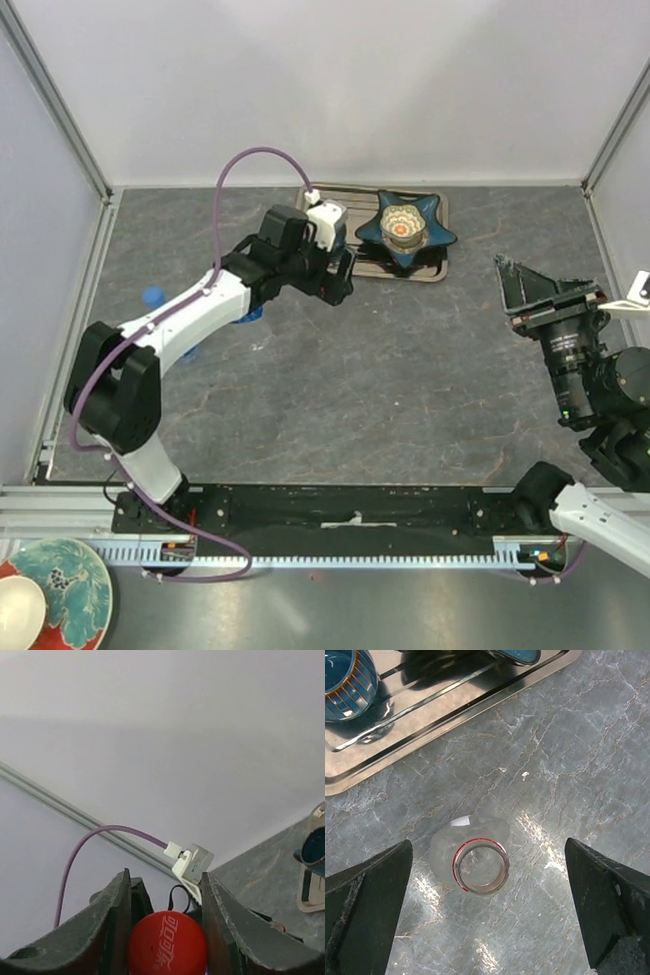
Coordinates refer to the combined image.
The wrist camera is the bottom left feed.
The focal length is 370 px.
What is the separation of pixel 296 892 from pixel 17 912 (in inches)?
25.06

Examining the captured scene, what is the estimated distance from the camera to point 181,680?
2.298ft

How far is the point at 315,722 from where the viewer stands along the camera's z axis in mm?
682

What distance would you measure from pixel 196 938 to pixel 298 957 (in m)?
0.058

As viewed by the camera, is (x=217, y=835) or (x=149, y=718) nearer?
(x=149, y=718)

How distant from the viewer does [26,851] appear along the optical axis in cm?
95.2

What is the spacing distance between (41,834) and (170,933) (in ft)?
3.066

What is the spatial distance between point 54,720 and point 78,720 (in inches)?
2.54

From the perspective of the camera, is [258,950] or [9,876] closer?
[258,950]

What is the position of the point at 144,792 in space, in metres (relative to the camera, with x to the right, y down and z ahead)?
(-0.045, -0.052, 0.944)

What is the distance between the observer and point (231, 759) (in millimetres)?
797

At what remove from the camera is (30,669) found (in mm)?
776

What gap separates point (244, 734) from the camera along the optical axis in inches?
29.25

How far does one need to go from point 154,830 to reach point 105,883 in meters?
0.204

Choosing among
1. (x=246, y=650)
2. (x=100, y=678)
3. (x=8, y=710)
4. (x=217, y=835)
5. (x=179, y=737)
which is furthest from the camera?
(x=217, y=835)

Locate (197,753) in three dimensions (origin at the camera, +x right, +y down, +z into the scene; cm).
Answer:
(7.9, -12.9, 81.1)

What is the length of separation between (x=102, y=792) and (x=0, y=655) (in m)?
0.388

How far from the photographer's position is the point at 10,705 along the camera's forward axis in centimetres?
86.2

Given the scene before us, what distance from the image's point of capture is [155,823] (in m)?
1.019

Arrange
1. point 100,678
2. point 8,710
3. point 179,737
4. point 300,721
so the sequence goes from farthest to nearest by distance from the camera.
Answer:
1. point 8,710
2. point 179,737
3. point 100,678
4. point 300,721

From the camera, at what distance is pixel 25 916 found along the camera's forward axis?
0.876m

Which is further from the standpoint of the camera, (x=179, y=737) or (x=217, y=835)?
(x=217, y=835)

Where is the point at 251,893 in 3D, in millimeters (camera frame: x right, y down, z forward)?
(204, 187, 826)
